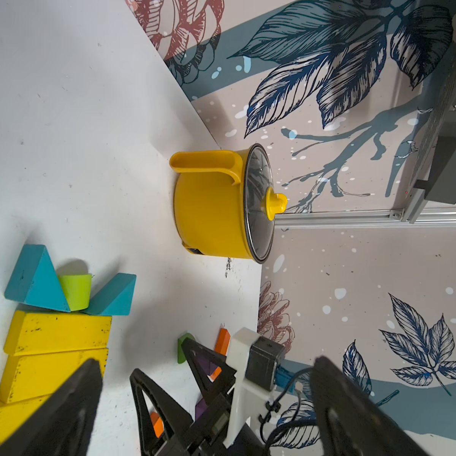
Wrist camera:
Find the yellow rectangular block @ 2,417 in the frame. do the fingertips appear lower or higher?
Higher

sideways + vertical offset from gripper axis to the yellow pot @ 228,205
Right 3 cm, down 5 cm

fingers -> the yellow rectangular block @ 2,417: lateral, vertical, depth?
Left 14 cm, down 11 cm, forward 4 cm

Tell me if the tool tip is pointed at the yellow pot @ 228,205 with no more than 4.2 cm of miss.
No

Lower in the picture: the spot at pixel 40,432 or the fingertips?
The spot at pixel 40,432

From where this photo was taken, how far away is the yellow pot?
34 cm

